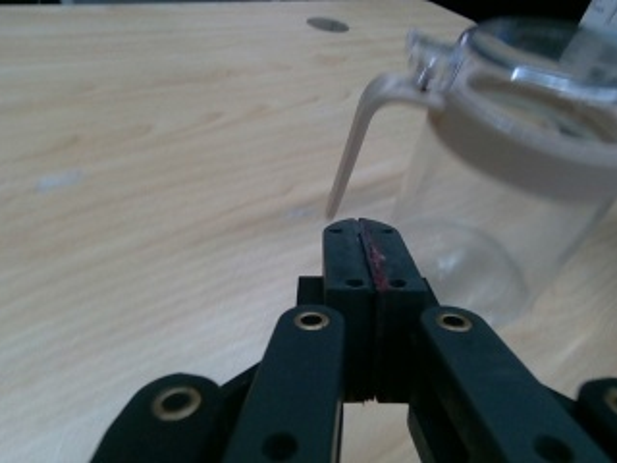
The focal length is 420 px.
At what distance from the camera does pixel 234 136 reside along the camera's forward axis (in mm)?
276

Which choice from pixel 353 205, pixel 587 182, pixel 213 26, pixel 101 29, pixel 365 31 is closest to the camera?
pixel 587 182

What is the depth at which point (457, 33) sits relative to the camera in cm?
53.3

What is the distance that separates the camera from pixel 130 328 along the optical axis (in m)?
0.164

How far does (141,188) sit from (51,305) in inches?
3.16

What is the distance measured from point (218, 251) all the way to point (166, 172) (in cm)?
6.8

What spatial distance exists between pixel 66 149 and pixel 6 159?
0.029 meters

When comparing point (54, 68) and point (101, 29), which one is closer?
point (54, 68)

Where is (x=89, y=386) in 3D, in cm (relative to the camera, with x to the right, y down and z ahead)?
(-7.6, 5.4, 14.6)

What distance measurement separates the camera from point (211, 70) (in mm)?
343

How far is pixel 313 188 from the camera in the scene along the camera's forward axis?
9.74 inches

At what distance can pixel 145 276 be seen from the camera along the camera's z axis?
0.184 meters

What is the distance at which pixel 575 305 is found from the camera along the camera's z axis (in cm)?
20.8

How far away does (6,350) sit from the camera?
15.1 centimetres

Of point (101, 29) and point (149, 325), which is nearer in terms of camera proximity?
point (149, 325)

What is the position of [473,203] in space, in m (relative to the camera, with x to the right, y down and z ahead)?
(0.060, -0.010, 0.152)

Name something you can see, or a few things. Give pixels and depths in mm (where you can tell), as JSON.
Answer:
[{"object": "tabletop", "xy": [328, 26], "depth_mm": 473}, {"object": "clear pitcher", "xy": [527, 163]}]
